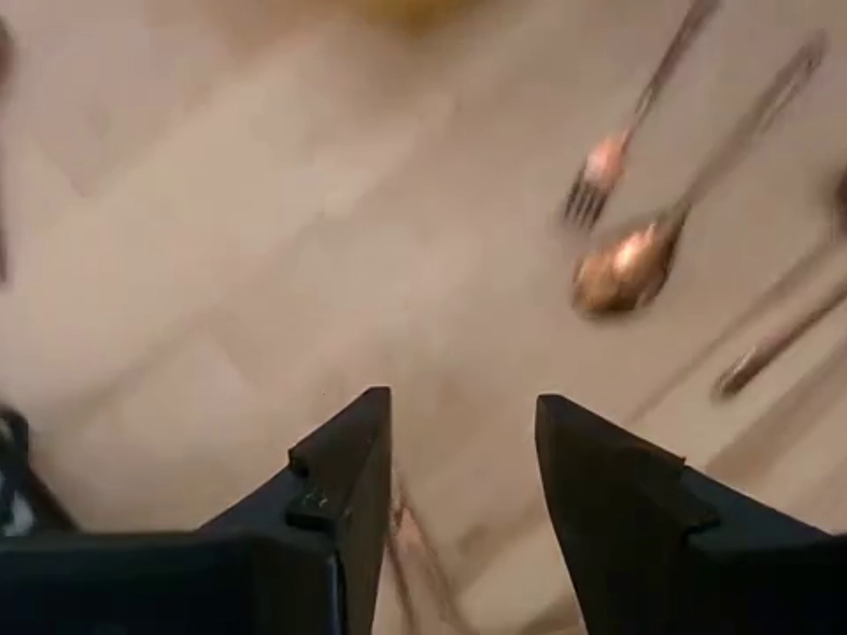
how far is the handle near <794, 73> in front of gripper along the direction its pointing about 24.6 centimetres
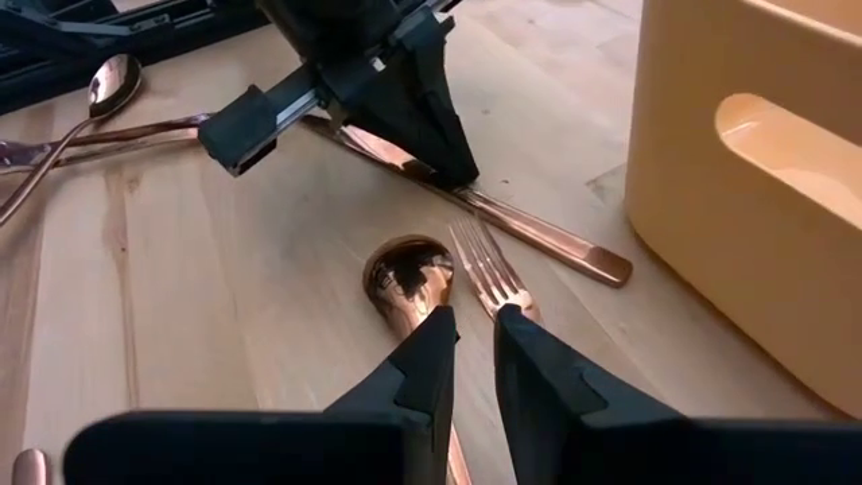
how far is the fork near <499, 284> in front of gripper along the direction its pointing about 8.5 centimetres
